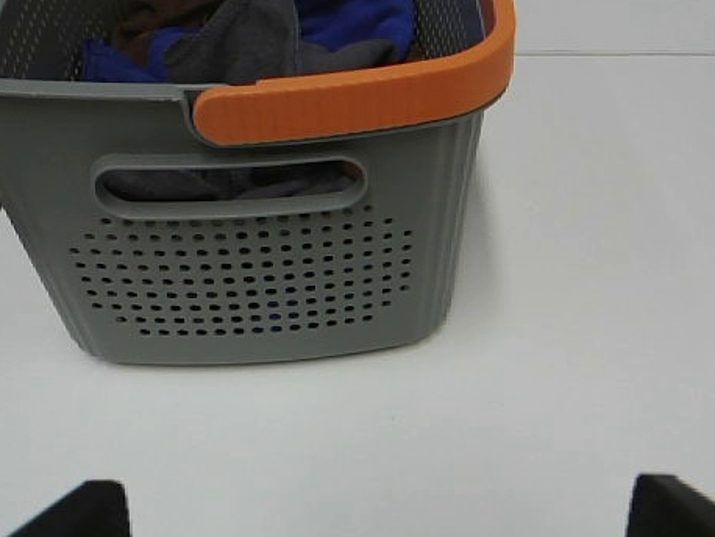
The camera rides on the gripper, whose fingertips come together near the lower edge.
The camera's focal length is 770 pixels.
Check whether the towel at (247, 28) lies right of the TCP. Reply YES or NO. NO.
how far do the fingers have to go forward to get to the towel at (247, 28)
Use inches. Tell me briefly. About 14.9 inches.
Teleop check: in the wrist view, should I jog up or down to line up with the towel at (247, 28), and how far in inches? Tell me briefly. Looks like 3.0 inches up.
